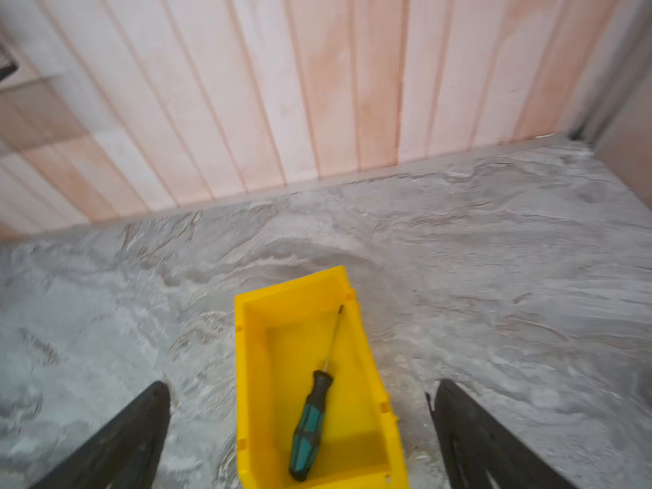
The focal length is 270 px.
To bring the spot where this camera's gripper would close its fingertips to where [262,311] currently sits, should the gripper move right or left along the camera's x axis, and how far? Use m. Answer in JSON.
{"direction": "left", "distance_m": 0.062}

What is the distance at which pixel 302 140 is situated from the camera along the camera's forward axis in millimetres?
446

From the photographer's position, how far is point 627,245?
33.4 cm

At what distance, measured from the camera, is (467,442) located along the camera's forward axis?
84 millimetres

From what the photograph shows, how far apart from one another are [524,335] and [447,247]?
0.12 m

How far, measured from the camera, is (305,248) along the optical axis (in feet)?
1.30

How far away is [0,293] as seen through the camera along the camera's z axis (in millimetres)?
446

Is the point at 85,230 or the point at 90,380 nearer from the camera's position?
the point at 90,380

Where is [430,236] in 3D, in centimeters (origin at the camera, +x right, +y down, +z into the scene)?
(13.7, -1.1, 37.9)

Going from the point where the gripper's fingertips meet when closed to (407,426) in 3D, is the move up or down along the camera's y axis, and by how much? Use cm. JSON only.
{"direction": "down", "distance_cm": 11.2}

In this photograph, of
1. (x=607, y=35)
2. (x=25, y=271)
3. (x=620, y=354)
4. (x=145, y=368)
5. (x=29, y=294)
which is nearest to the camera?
(x=620, y=354)

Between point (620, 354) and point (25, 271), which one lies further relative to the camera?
point (25, 271)

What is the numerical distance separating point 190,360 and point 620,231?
0.53 metres

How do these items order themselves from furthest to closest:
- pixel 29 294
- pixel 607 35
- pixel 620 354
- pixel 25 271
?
1. pixel 25 271
2. pixel 29 294
3. pixel 607 35
4. pixel 620 354

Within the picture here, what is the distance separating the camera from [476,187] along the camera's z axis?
1.349 ft

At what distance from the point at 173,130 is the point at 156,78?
0.239 ft

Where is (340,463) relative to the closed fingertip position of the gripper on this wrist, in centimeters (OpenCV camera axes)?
(2.2, 14.2, 16.5)

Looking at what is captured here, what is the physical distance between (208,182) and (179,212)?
0.07 meters

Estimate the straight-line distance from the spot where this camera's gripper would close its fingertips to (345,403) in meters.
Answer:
0.22

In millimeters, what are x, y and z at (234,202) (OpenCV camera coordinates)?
(-168, -71, 481)

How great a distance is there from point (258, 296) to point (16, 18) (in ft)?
1.41

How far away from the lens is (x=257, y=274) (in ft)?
1.27

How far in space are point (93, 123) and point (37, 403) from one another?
376mm

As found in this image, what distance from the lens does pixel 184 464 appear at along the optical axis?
0.892 feet

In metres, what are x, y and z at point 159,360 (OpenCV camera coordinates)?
(-0.213, 0.139, 0.336)

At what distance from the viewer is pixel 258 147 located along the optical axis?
0.45 m

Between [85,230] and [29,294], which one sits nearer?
[29,294]
